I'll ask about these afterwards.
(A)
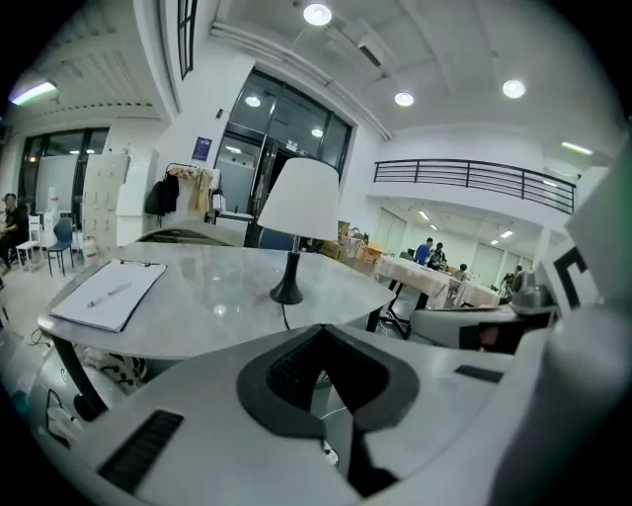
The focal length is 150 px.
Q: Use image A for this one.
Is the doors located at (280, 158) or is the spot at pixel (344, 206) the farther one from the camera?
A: spot at pixel (344, 206)
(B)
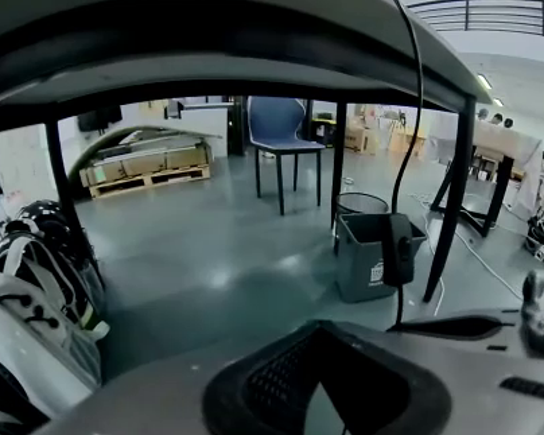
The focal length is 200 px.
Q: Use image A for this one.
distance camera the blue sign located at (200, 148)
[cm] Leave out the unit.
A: 213
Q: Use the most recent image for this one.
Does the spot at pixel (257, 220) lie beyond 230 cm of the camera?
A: no
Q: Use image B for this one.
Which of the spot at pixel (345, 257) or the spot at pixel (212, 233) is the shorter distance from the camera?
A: spot at pixel (345, 257)
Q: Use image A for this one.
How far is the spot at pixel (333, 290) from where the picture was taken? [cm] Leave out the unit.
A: 55
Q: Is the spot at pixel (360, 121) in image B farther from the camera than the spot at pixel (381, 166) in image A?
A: no
